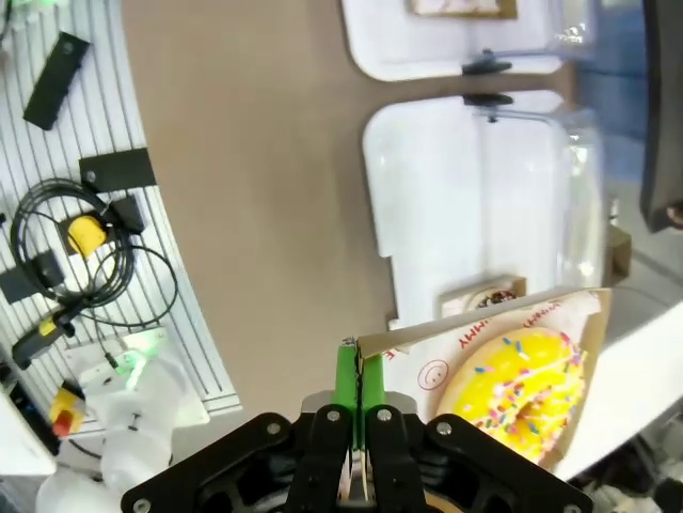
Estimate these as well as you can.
<question>nearer the camera? the surface at (459, 261) or the surface at (494, 61)</question>
<answer>The surface at (494, 61).</answer>
<question>What's the depth of the surface at (426, 20) in this frame? Answer in m.</question>
<answer>About 0.388 metres.</answer>
<question>From where the camera stands, is the surface at (467, 25) or the surface at (542, 160) closer?</question>
<answer>The surface at (467, 25).</answer>
<question>Depth of the surface at (498, 300) from the viewer? Answer in m.</question>
<answer>About 0.536 metres.</answer>
<question>Camera distance of the surface at (145, 154)? Answer in m.</question>
<answer>About 0.503 metres.</answer>
